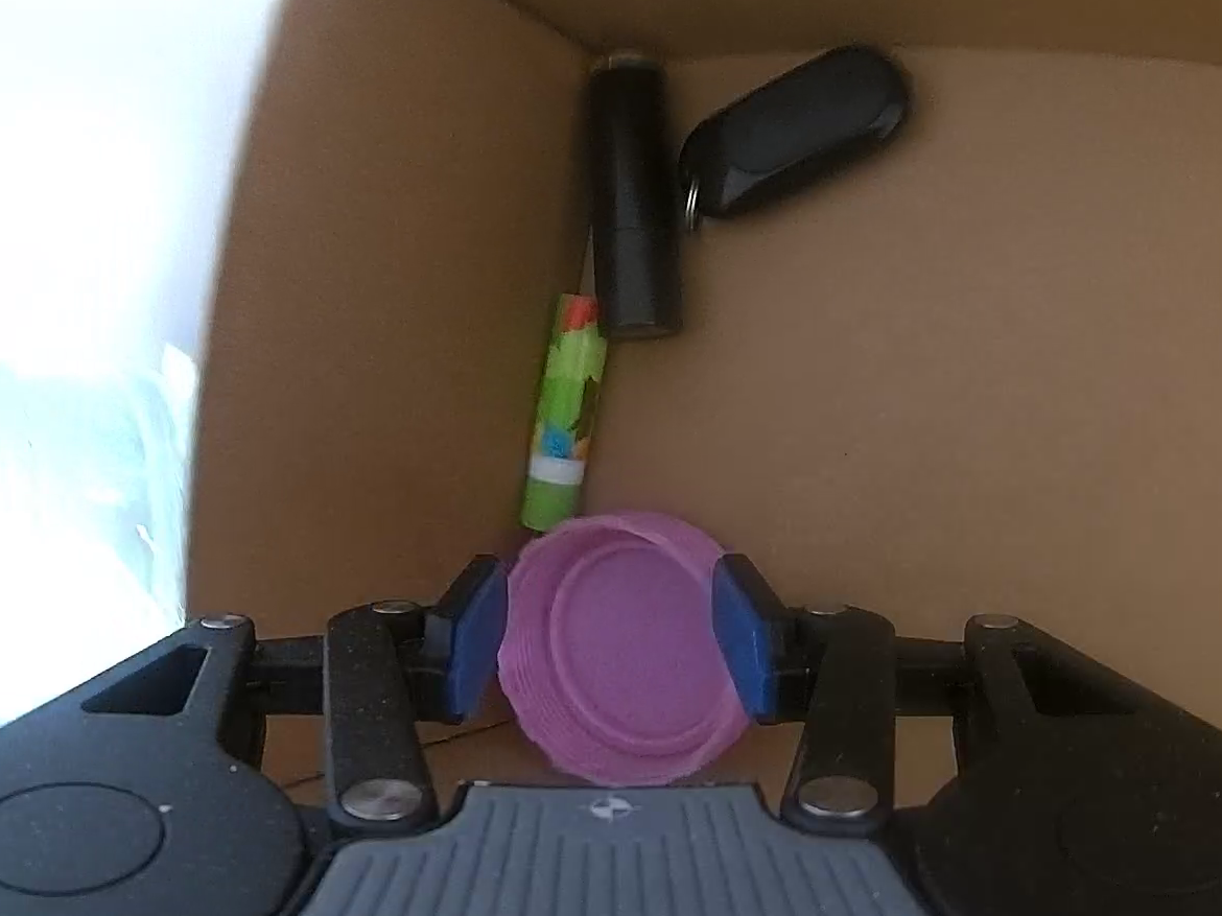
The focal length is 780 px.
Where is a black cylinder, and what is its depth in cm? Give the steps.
Pixel: (636, 198)
Endpoints: (587, 200), (680, 193)
Apparent span = √((680 − 587)² + (200 − 193)²) = 93 px
Actual span ≈ 2.4 cm
Depth = focal length × actual span / apparent span = 780 × 2.4 / 93 = 20.1 cm
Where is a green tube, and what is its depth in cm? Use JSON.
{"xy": [563, 441], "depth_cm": 20.5}
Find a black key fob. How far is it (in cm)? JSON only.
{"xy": [796, 127], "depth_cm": 17.0}
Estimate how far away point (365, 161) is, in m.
0.154
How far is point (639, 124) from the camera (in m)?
0.192
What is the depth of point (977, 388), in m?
0.159
